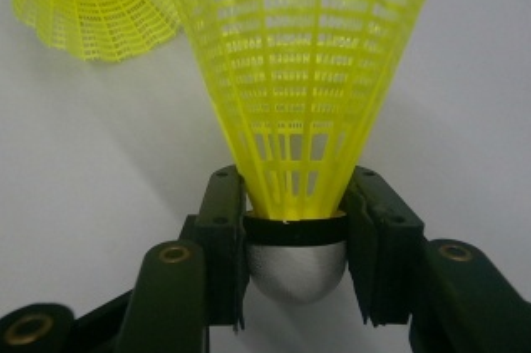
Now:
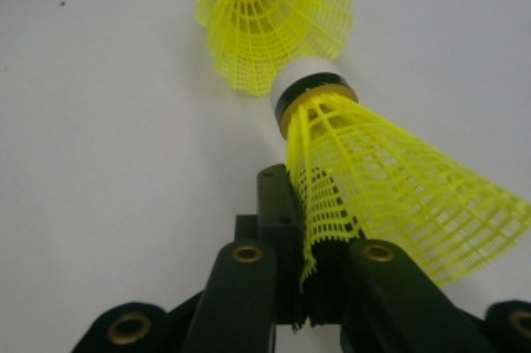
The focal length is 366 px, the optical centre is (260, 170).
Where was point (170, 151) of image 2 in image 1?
[21, 160]
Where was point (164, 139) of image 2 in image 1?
[12, 147]
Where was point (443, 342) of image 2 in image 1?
on the gripper
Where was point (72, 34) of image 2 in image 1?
out of view
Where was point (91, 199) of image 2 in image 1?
out of view
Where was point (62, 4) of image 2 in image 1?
out of view
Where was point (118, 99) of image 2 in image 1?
out of view
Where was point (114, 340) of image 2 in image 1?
on the gripper
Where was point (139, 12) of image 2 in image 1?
out of view
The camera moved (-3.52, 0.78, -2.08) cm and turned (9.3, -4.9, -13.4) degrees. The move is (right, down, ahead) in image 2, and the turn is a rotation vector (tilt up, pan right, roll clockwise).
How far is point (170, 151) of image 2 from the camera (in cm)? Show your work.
In image 1: (21, 160)
Lens distortion: small
With the camera's turn undone = (21, 160) rotated by (-9.3, 4.9, 13.4) degrees = (65, 169)
Parallax in x = 65 - 170 = -105 px
Pixels from centre = 65 - 260 = -195 px
Depth = (focal length * move right - pixels from centre * move ahead) / parallax = (366 * (-3.52) - (-195) * (-2.08)) / (-105) = (-1288.32 - 405.6) / (-105) = -1693.92 / (-105) = 16.1 cm
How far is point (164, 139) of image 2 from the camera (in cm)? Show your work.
In image 1: (12, 147)
Lens distortion: small
With the camera's turn undone = (12, 147) rotated by (-9.3, 4.9, 13.4) degrees = (61, 156)
Parallax in x = 61 - 164 = -103 px
Pixels from centre = 61 - 260 = -199 px
Depth = (focal length * move right - pixels from centre * move ahead) / parallax = (366 * (-3.52) - (-199) * (-2.08)) / (-103) = (-1288.32 - 413.92) / (-103) = -1702.24 / (-103) = 16.5 cm
